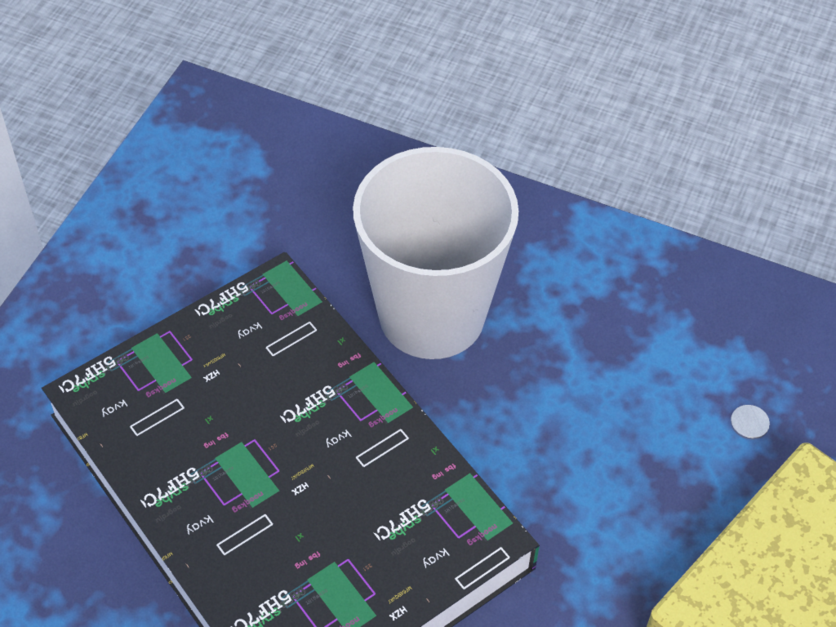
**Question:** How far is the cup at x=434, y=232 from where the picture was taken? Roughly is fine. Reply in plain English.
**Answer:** Roughly 0.74m from the viewpoint.

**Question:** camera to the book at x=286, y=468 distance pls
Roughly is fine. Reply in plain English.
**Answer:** Around 0.67m.

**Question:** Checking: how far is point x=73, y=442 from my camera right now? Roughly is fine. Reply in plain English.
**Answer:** About 0.70m.

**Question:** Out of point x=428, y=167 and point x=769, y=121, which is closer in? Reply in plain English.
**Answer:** Going with point x=428, y=167.

